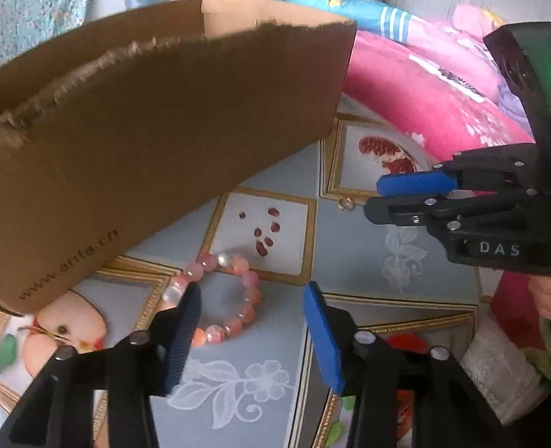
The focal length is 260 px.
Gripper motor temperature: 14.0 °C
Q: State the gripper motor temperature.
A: 14.0 °C
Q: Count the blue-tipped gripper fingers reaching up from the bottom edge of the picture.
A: Two
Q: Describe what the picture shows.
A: Pink beads in a loop lie on a grey patterned surface beside brown cardboard, with a black clamp-like tool and pink floral fabric at the right.
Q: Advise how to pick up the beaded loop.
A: Pinch it gently, without pulling hard
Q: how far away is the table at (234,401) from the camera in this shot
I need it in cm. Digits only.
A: 10.6
